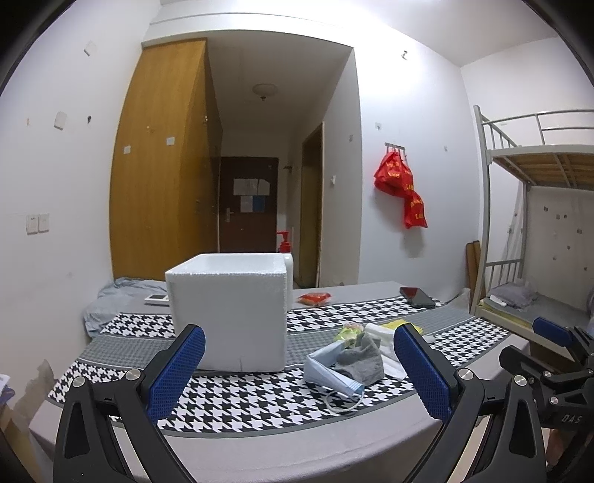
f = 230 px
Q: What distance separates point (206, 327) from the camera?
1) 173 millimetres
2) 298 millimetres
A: 2
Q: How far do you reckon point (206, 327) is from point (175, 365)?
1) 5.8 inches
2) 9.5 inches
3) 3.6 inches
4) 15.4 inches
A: 2
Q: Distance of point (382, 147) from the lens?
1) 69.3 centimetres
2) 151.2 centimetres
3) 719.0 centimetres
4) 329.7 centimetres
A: 2
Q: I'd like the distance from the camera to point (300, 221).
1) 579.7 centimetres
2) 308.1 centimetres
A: 2
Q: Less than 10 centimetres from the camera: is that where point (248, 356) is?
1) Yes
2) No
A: 2
